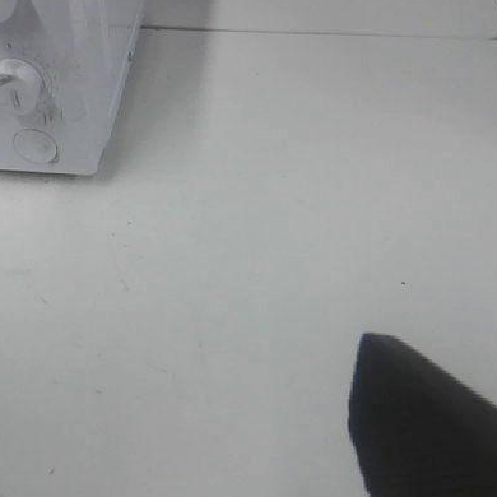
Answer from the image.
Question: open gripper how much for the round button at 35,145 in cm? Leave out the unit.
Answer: 3.4

